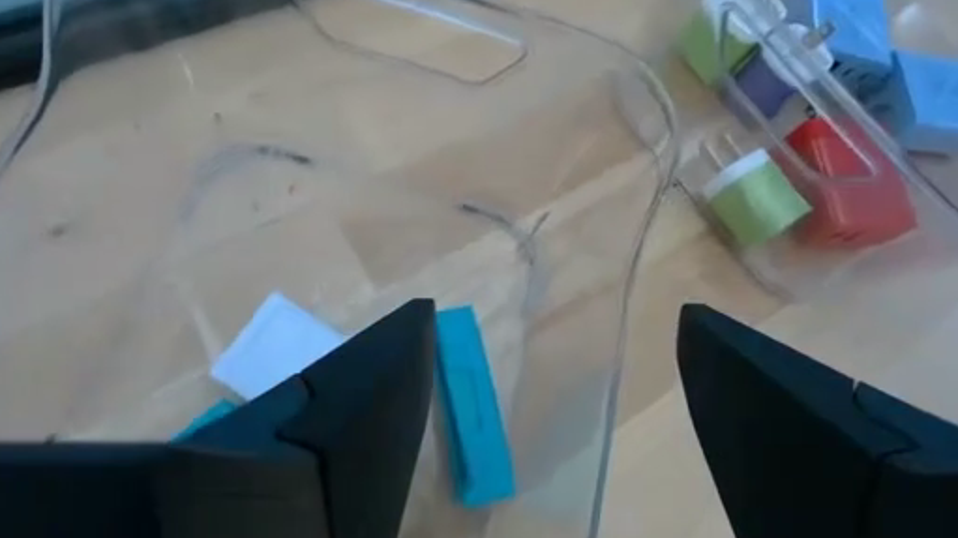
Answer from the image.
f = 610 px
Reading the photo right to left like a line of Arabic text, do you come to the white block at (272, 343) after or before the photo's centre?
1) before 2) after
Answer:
2)
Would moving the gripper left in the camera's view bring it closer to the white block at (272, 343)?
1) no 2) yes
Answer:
2)
